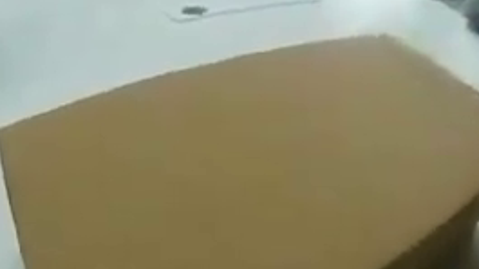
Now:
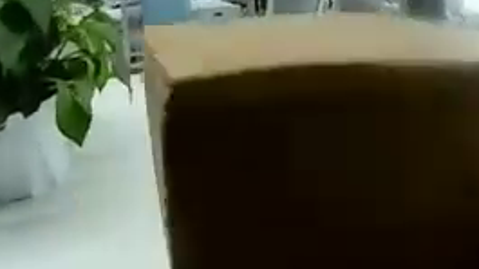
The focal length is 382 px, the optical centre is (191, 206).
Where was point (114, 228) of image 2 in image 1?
out of view
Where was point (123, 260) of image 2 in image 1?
out of view
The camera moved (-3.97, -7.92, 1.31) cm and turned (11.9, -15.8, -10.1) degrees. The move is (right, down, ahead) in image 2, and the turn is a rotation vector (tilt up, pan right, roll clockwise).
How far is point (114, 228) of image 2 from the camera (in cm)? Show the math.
In image 1: out of view, so can't triangulate
Estimated depth ≈ 42.7 cm
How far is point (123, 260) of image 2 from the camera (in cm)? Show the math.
In image 1: out of view, so can't triangulate
Estimated depth ≈ 38.2 cm
